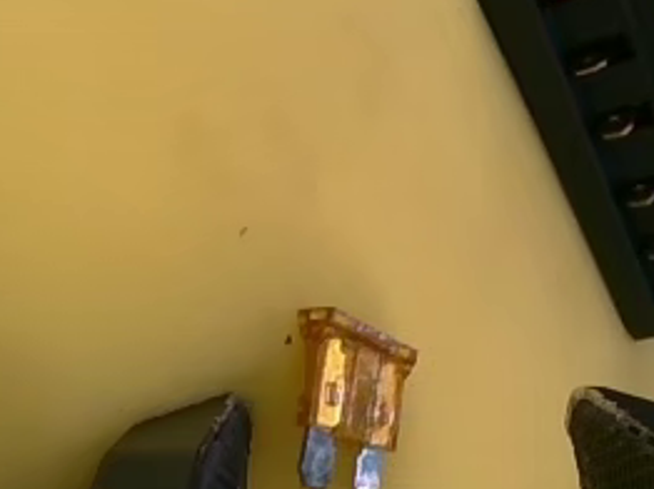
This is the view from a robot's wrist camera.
Q: If I drew a straight line from the spot at pixel (128, 13) to the spot at pixel (240, 415), how long would it be?
A) 39 mm
B) 10 mm
C) 16 mm
D) 25 mm
A: A) 39 mm
Q: how far away is the spot at pixel (268, 435) from the camera in this shot
A) 100 mm
B) 46 mm
C) 21 mm
A: A) 100 mm
Q: is the spot at pixel (240, 415) closer than 200 mm to the camera
A) No
B) Yes
A: B) Yes
